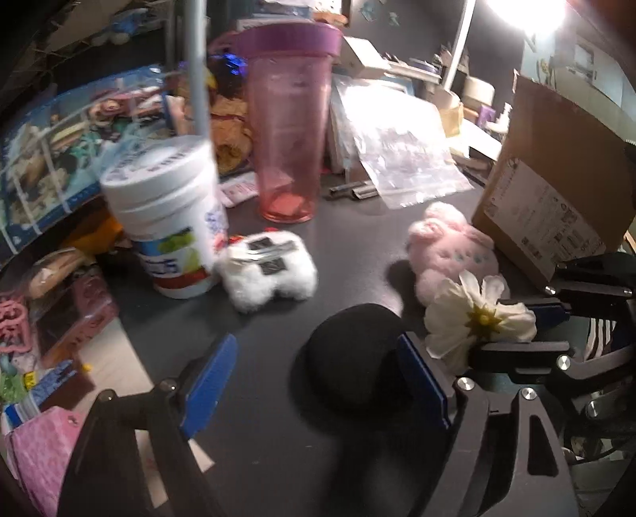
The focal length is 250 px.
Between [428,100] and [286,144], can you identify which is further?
[428,100]

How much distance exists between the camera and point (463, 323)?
0.098 meters

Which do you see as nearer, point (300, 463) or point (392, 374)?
point (300, 463)

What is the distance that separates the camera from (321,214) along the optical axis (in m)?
0.229

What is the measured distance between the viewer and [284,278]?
0.485 ft

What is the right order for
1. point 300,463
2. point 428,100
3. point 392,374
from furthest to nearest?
1. point 428,100
2. point 392,374
3. point 300,463

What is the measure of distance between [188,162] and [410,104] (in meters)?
0.333

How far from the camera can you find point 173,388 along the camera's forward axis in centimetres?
6.6

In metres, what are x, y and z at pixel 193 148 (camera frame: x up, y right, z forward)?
(0.067, -0.068, 0.111)

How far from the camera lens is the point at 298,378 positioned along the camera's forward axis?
0.409 feet

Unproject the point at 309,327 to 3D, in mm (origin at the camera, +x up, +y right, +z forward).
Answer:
(-36, -5, 147)

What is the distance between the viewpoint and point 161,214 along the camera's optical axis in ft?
0.343

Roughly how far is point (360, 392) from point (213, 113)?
28.2 cm

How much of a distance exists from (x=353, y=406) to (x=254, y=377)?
0.183ft

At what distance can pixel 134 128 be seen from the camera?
126mm

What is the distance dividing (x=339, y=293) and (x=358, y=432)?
92mm

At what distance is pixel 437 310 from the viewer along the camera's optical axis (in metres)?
0.108

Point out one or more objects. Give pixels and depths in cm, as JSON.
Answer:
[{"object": "white fluffy pouch", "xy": [270, 275], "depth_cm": 14.6}, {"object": "white jar", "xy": [167, 223], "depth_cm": 11.0}, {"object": "black foam ball", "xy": [350, 358], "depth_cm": 12.2}, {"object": "dark counter", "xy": [278, 457], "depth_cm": 9.3}]
